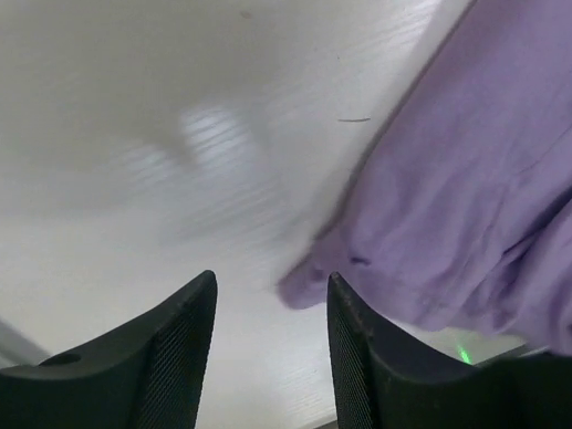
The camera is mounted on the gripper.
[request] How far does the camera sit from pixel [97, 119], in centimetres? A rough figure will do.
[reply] 15 centimetres
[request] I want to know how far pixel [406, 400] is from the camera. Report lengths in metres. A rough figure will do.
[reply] 0.05 metres
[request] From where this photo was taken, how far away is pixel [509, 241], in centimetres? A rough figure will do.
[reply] 24 centimetres
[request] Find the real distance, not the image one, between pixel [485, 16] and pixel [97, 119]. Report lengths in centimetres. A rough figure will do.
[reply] 14 centimetres
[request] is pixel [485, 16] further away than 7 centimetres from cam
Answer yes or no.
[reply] yes
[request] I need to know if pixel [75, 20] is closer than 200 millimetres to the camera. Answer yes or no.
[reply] yes
